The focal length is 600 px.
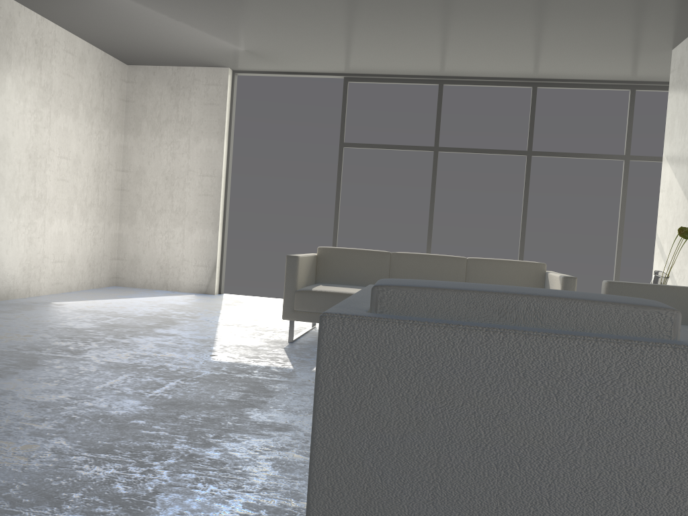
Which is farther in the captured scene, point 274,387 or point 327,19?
point 327,19

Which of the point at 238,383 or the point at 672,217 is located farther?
the point at 672,217

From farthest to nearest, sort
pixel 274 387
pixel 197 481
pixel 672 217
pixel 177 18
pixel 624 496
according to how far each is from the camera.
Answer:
pixel 177 18, pixel 672 217, pixel 274 387, pixel 197 481, pixel 624 496

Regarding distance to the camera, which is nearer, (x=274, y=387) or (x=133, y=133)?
(x=274, y=387)

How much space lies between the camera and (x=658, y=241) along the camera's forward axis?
4.99m

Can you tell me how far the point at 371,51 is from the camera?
5605 millimetres

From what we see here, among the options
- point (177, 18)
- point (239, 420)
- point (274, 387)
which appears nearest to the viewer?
point (239, 420)

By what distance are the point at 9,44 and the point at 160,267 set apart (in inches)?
105

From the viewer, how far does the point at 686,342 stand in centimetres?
106

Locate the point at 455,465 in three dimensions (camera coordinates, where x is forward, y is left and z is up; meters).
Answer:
(1.09, -0.20, -0.38)

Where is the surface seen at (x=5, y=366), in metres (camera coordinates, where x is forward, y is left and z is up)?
(2.88, 1.64, -0.53)

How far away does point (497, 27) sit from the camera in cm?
477

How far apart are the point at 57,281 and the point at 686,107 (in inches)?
225

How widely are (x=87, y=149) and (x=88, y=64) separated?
840 mm

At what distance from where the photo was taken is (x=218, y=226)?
21.6 ft

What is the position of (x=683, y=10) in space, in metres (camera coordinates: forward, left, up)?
(4.20, -2.39, 1.75)

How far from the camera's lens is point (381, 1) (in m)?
4.42

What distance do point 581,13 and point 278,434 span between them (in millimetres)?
3842

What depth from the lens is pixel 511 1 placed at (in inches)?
167

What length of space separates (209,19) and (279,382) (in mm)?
3480

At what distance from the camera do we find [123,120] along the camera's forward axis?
671cm

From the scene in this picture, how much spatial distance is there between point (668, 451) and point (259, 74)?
624 centimetres

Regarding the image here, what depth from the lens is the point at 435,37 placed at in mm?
5101
